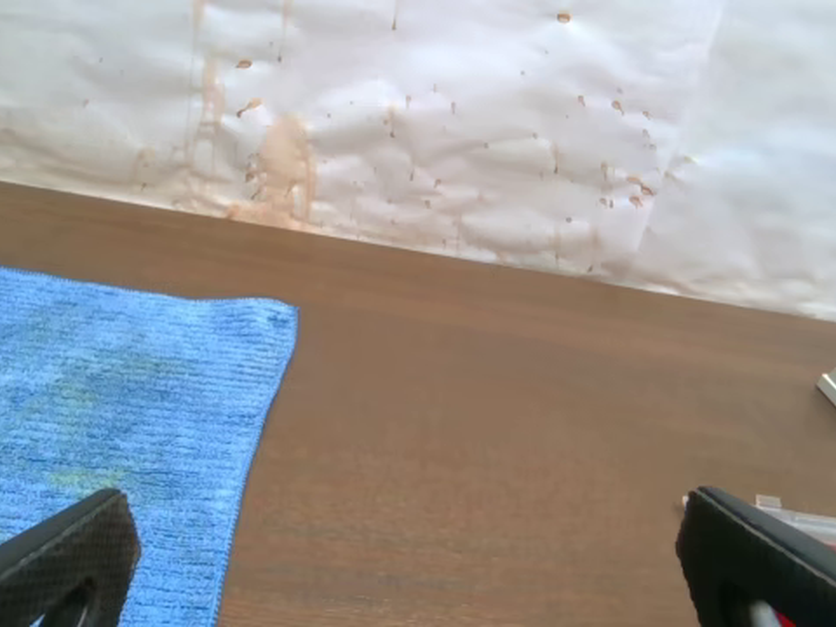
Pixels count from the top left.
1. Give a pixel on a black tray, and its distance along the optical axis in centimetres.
Black tray not visible.
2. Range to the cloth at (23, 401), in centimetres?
32.5 cm.
